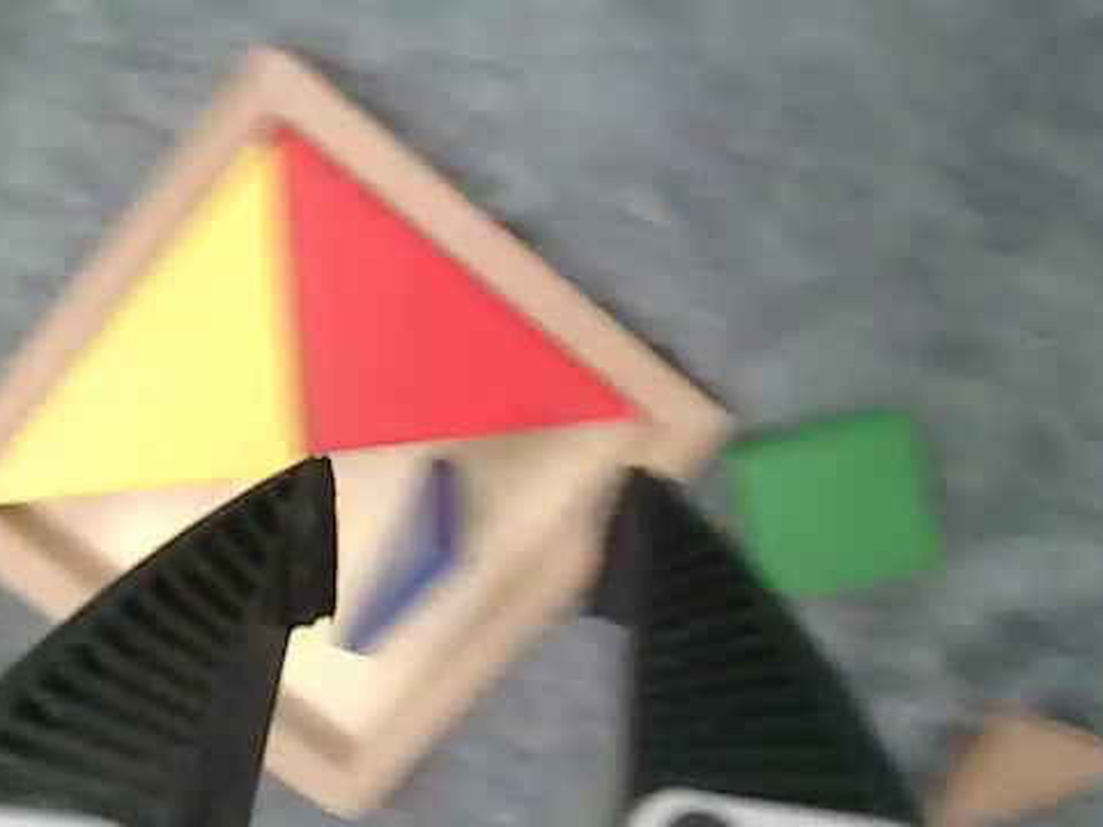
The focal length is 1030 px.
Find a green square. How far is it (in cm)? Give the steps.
Pixel: (832, 490)
Opposite edges: (742, 526), (924, 484)
Span in the image = √((924 - 742)² + (526 - 484)²) = 187 px
True span ≈ 3.7 cm
Depth = focal length × true span / span in the image = 1030 × 3.7 / 187 = 20.4 cm
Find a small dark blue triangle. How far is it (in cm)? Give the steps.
Pixel: (428, 550)
Opposite edges: (380, 637), (458, 486)
Span in the image = √((458 - 380)² + (637 - 486)²) = 170 px
True span ≈ 3.5 cm
Depth = focal length × true span / span in the image = 1030 × 3.5 / 170 = 21.2 cm
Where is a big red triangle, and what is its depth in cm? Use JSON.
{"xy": [419, 354], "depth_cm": 20.7}
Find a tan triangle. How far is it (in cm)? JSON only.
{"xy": [1026, 766], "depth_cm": 22.8}
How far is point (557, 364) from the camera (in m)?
0.21
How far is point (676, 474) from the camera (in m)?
0.22
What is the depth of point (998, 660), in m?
0.23
